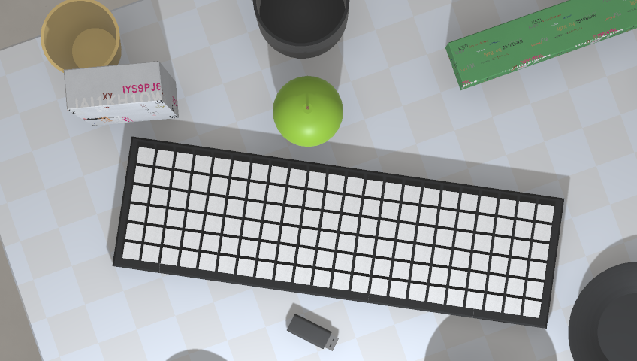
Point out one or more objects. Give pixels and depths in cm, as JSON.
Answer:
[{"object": "keyboard", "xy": [339, 232], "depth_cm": 163.4}, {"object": "plug", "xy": [312, 332], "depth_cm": 163.4}]

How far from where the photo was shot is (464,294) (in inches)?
64.21

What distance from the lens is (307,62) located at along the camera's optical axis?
1.657 meters

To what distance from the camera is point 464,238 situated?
1631mm

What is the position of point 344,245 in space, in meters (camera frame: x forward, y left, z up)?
(1.631, -0.026, -0.064)

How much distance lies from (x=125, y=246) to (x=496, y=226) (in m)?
0.368

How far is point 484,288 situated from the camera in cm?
163.1

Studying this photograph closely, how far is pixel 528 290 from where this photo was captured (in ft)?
5.341

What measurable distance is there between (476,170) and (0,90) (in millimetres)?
484

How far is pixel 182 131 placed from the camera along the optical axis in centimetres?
165.4

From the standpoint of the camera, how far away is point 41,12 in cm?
240.6

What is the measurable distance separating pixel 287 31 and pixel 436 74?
15.6 cm

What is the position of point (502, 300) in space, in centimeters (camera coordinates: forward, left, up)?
(162.8, -18.1, -11.8)

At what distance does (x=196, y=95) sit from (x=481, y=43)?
0.949ft

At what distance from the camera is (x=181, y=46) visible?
165.8 centimetres
